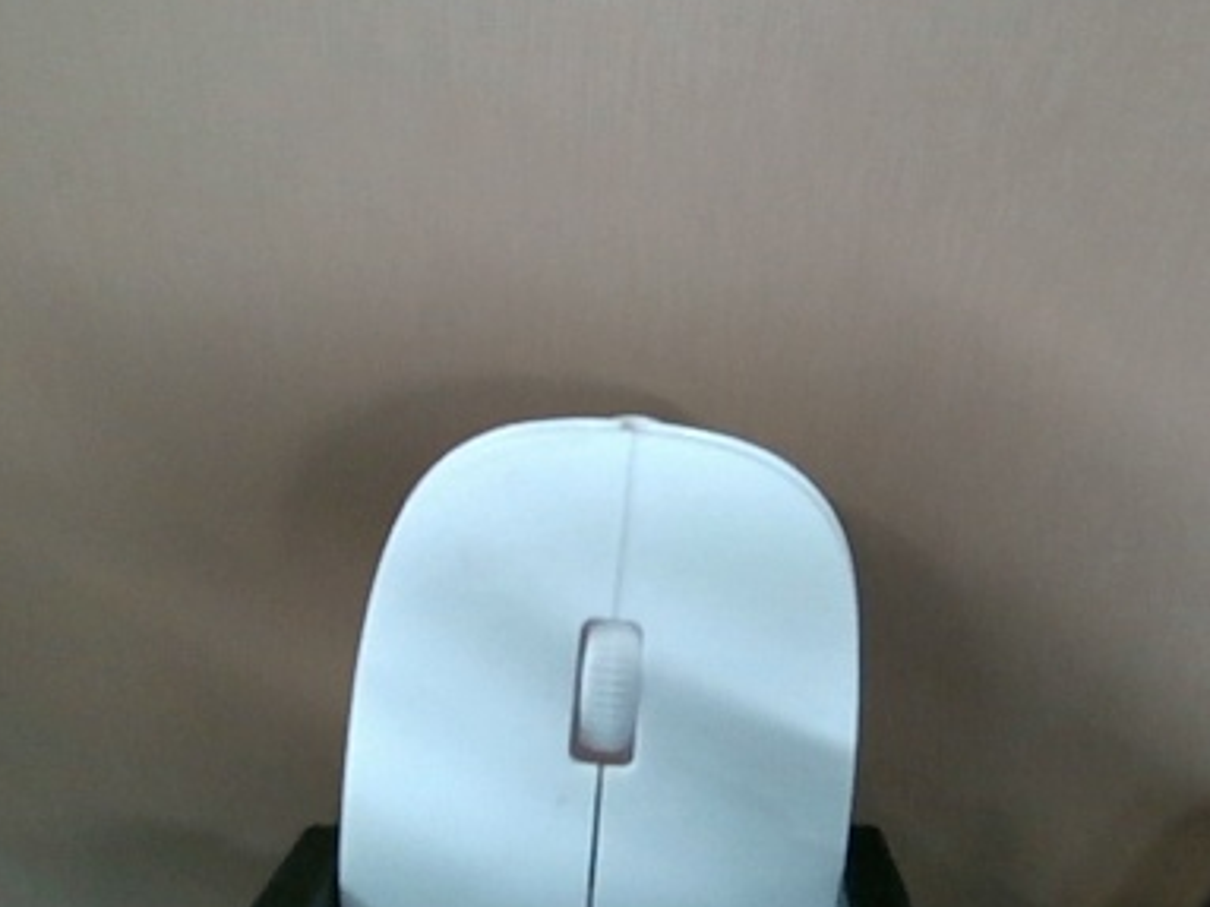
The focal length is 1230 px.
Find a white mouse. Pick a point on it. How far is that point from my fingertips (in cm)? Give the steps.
Where the fingertips would meet: at (590, 887), depth ≈ 16.4 cm
White mouse: at (598, 788), depth ≈ 13.4 cm
Ahead = object depth - fingertip depth = 13.4 - 16.4 = -3.0 cm
Right of the fingertips ≈ 0.3 cm
Down from the fingertips ≈ -2.2 cm
Distance = √(ahead² + right² + down²) = √((-3.0)² + 0.3² + (-2.2)²) = 3.7 cm
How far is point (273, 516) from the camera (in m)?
0.155
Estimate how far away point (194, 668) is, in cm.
15.9
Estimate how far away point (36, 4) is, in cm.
14.2
